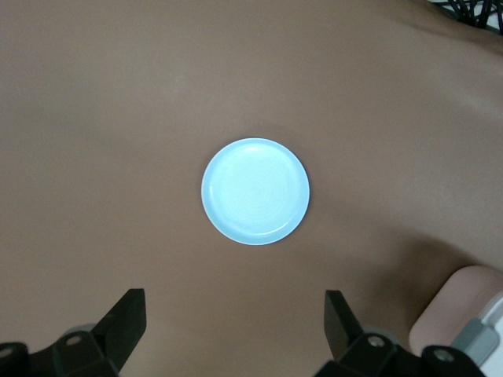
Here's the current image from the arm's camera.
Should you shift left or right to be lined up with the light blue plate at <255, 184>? Hmm, right.
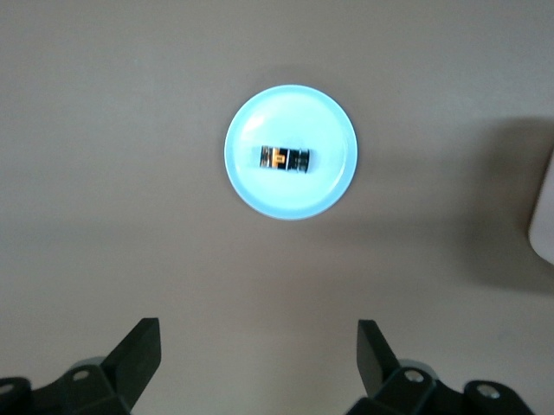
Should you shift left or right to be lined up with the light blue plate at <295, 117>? Hmm, right.
